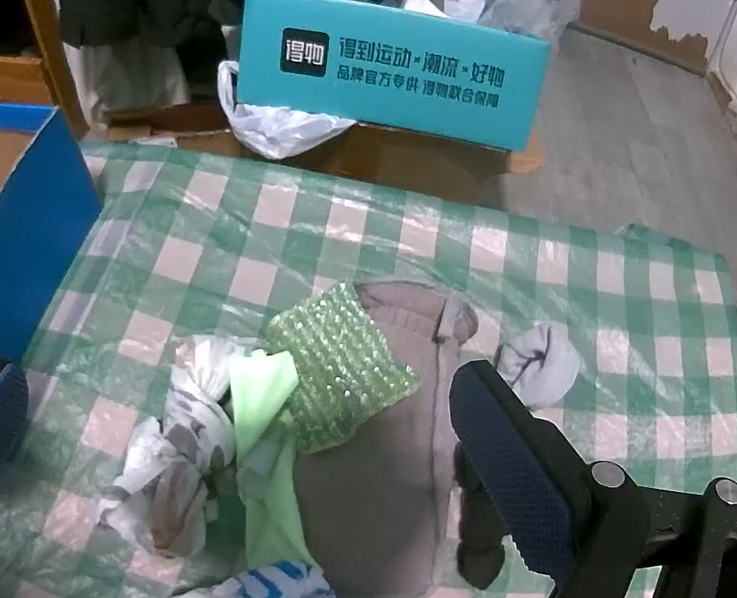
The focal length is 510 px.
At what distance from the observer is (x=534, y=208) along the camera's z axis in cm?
97.3

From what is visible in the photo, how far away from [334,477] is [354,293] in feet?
0.390

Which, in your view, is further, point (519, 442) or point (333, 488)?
point (333, 488)

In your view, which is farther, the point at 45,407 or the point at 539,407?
the point at 539,407

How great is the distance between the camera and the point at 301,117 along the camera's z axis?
546 mm

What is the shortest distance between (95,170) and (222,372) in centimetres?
24.3

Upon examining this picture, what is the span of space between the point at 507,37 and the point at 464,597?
515mm

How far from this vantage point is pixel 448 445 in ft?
1.046

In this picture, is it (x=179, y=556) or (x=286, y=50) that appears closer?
(x=179, y=556)

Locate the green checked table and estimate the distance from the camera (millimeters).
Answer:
[229, 234], 388 millimeters

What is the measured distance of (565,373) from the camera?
0.341 meters

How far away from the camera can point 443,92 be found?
52.8cm

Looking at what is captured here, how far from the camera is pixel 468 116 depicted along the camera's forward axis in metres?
0.547

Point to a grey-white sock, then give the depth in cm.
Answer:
(541, 361), 34.7 cm

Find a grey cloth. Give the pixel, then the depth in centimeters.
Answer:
(385,480), 29.8 centimeters

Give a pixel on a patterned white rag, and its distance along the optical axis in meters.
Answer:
[180,456], 0.263 meters

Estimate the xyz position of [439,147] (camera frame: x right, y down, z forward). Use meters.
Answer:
(0.092, -0.179, 0.596)

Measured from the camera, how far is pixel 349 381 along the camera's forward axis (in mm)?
288

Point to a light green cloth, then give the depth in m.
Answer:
(262, 431), 0.299 m

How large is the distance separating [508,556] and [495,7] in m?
0.534

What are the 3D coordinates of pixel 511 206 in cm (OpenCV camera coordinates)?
(28.8, -17.1, 96.7)

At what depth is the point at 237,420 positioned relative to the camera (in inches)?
11.77
